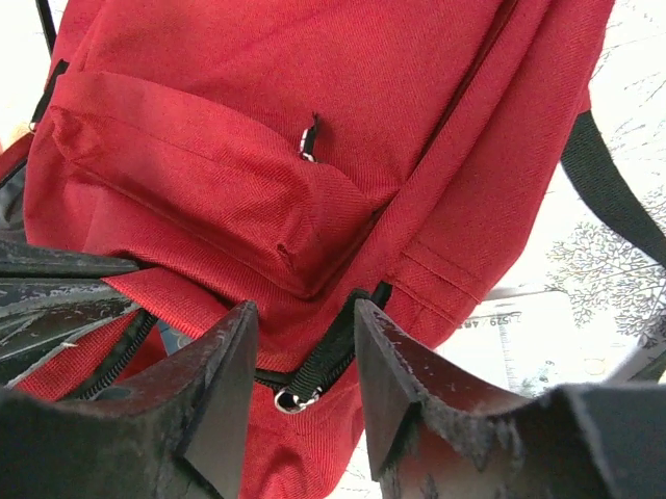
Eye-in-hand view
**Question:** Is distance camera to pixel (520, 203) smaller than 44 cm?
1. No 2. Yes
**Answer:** 2

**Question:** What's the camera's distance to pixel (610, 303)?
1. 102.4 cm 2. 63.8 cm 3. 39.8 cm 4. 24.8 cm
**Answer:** 4

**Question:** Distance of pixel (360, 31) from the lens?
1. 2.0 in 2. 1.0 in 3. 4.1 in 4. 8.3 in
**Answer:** 4

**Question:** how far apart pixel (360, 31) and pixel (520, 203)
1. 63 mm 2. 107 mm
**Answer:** 2

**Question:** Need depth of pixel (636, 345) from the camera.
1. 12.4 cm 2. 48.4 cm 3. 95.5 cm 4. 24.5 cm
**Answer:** 4

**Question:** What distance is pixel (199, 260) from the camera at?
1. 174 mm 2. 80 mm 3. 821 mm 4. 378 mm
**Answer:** 1

